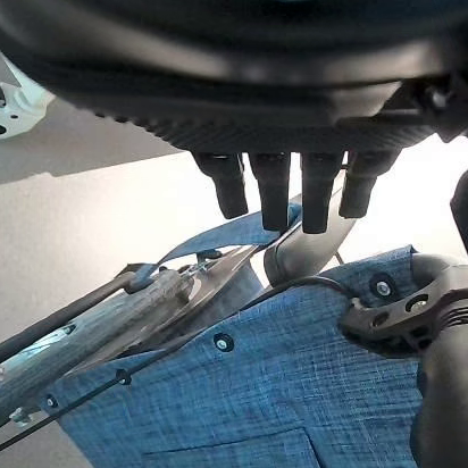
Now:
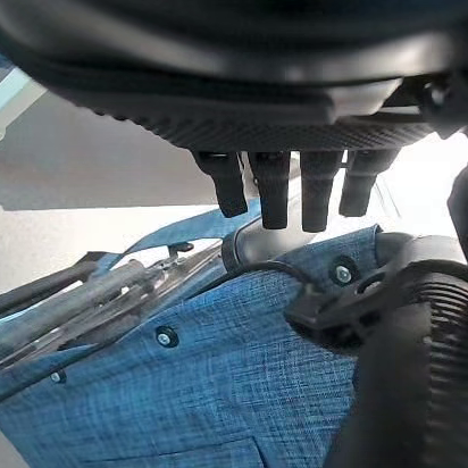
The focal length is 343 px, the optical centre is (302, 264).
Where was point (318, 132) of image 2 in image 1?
on the gripper
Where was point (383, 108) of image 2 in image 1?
on the gripper
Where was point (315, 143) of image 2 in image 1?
on the gripper
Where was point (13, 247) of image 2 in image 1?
[70, 207]
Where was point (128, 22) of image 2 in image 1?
on the gripper
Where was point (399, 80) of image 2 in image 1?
on the gripper
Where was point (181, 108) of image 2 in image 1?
on the gripper
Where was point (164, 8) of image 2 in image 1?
on the gripper
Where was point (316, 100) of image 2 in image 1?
on the gripper
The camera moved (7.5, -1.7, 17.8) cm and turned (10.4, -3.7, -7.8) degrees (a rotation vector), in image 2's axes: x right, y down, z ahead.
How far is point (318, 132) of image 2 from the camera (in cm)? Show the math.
Same point in image 1: it moves with the camera, so can't triangulate
Estimated depth ≈ 7.4 cm
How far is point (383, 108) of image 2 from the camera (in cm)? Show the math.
Same point in image 1: it moves with the camera, so can't triangulate
Estimated depth ≈ 6.4 cm
